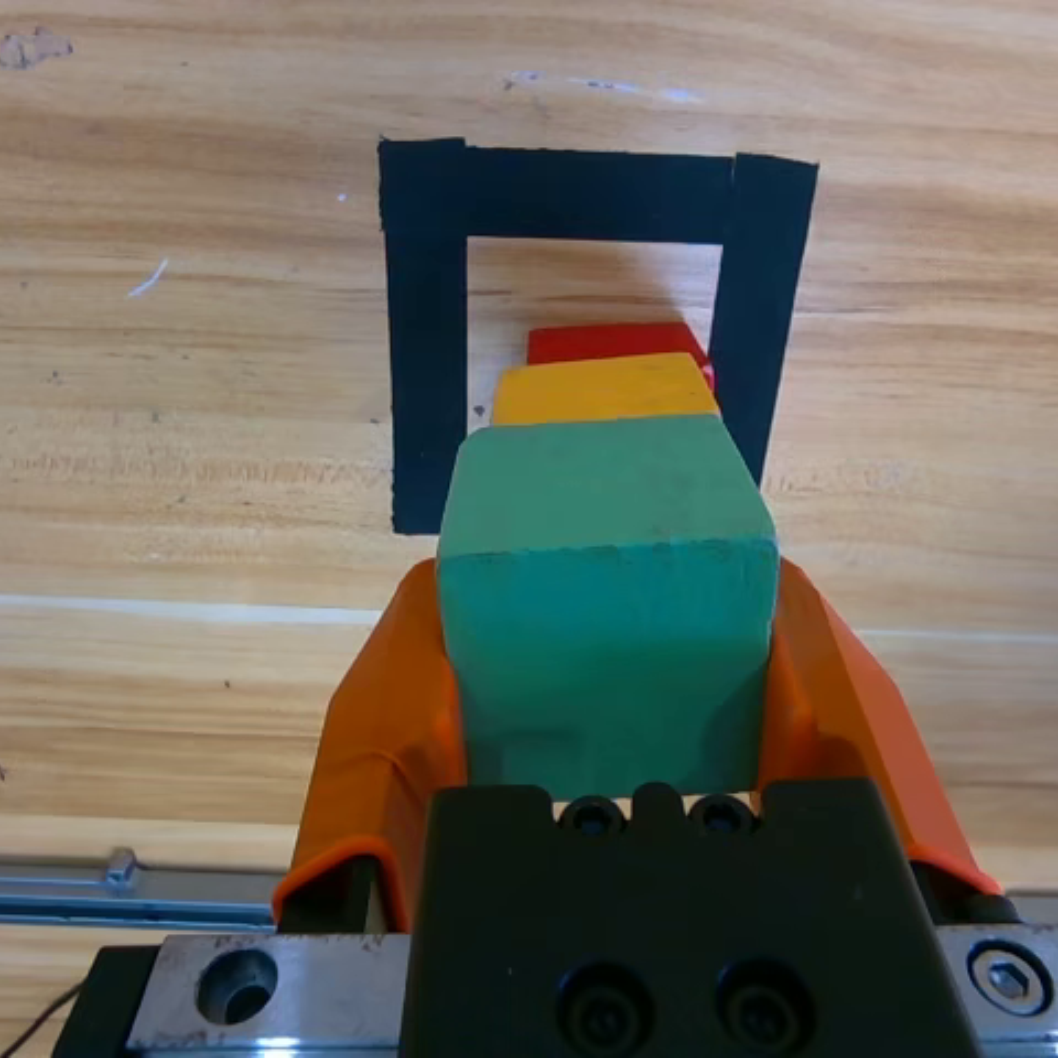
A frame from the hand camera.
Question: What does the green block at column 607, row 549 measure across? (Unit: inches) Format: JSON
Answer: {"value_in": 1.6}

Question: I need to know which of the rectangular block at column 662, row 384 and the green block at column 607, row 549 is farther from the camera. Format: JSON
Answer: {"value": "rectangular block"}

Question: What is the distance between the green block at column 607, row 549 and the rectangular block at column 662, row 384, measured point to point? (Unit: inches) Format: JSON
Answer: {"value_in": 2.4}

